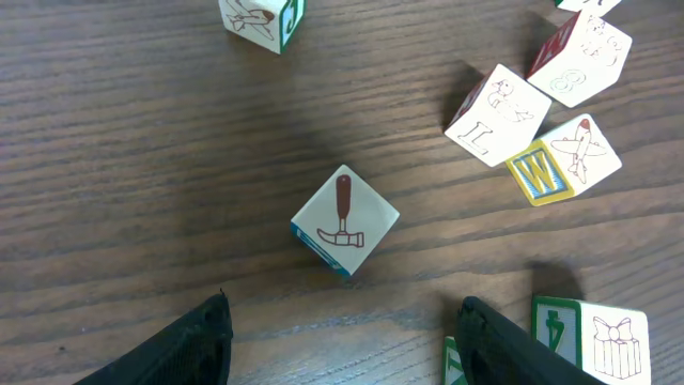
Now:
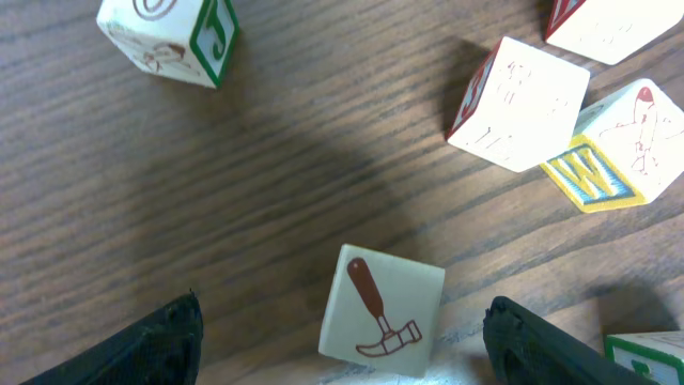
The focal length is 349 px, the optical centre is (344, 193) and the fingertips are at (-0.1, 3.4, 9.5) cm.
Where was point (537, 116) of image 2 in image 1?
[511, 120]
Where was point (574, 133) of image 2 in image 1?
[534, 139]
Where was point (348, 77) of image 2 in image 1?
[380, 71]
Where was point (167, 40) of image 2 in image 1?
[263, 6]
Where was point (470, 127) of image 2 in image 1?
[464, 122]
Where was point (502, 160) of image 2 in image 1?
[481, 155]
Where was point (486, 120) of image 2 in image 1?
[476, 117]
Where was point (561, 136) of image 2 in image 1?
[525, 137]
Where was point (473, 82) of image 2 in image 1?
[471, 93]
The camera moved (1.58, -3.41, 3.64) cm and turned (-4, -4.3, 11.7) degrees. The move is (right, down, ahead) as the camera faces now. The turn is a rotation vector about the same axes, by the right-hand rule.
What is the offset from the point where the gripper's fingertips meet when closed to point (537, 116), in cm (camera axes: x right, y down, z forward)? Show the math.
Same point in image 1: (511, 120)
Lens distortion: small
Without the rotation = (511, 120) rotated by (4, 4.3, -11.7) degrees = (526, 54)
Shift in y = 54 - 116 = -62 px
Pixels from centre = 54 - 193 = -139 px
Depth = (focal length * move down - pixels from centre * move ahead) / shift = (349 * (-3.41) - (-139) * 3.64) / (-62) = (-1190.09 - (-505.96)) / (-62) = -684.13 / (-62) = 11.0 cm
Right of the camera = (x - centre x) * depth / focal length = (537 - 344) * 11.0 / 349 = 6.1 cm
Down from the camera = (y - centre y) * depth / focal length = (116 - 193) * 11.0 / 349 = -2.4 cm
From the fingertips = (right, down, depth) - fingertips = (6.1, -2.4, 11.0) - (-0.1, 3.4, 9.5) = (6.2, -5.8, 1.5) cm
Between the fingers? no
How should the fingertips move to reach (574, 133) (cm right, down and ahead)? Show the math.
Same point in image 1: (534, 139)
Lens distortion: small
Without the rotation = (534, 139) rotated by (4, 4.3, -11.7) degrees = (554, 68)
Shift in y = 68 - 133 = -65 px
Pixels from centre = 68 - 193 = -125 px
Depth = (focal length * move down - pixels from centre * move ahead) / shift = (349 * (-3.41) - (-125) * 3.64) / (-65) = (-1190.09 - (-455)) / (-65) = -735.09 / (-65) = 11.3 cm
Right of the camera ≈ 7.6 cm
Down from the camera ≈ -2.0 cm
From the fingertips = (right, down, depth) - fingertips = (7.6, -2.0, 11.3) - (-0.1, 3.4, 9.5) = (7.7, -5.4, 1.8) cm
Between the fingers? no
